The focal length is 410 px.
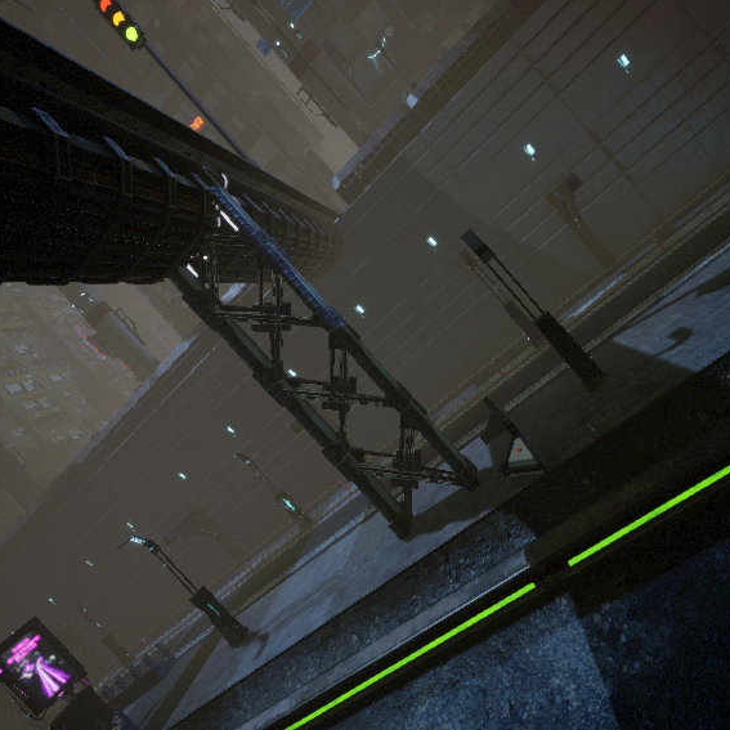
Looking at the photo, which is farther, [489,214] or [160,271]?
[489,214]

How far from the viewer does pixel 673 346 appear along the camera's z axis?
9.96 m

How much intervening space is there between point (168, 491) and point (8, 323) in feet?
169

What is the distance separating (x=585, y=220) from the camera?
21.1 metres

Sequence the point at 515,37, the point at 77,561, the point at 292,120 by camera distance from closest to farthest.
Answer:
the point at 515,37 < the point at 77,561 < the point at 292,120

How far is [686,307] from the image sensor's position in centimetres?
1118

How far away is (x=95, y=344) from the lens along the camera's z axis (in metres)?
40.4

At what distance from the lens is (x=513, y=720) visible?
6535 millimetres

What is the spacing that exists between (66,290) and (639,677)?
134ft

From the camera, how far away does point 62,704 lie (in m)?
35.5

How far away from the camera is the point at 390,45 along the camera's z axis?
102ft

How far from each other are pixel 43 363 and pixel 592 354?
244 feet

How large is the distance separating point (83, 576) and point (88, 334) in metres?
50.0

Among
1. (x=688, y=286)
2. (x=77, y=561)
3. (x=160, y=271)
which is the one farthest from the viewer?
(x=77, y=561)

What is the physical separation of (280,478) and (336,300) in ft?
41.4

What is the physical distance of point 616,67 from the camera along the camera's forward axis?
19.8 metres

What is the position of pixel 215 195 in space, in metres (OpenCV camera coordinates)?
(-3.96, -4.53, 11.14)

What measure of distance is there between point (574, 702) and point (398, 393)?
7.23 meters

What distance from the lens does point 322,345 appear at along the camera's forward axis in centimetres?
2570

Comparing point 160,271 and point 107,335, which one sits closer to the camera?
point 160,271

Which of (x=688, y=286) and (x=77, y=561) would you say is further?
(x=77, y=561)

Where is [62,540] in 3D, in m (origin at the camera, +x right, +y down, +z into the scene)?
(-24.08, 13.97, 33.46)

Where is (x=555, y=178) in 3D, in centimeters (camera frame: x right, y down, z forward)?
(985, -962, 2104)
